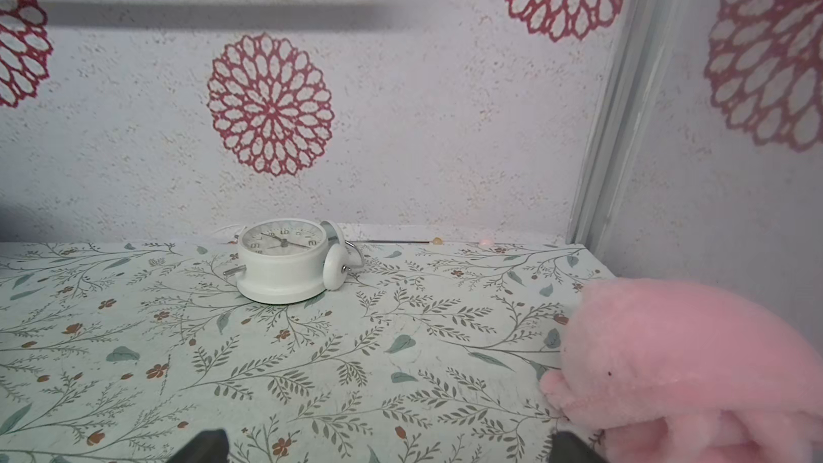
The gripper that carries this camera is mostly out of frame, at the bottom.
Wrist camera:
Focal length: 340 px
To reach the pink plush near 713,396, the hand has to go right.
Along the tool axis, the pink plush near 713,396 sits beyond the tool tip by 57 millimetres.
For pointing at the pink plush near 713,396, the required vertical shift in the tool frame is down.
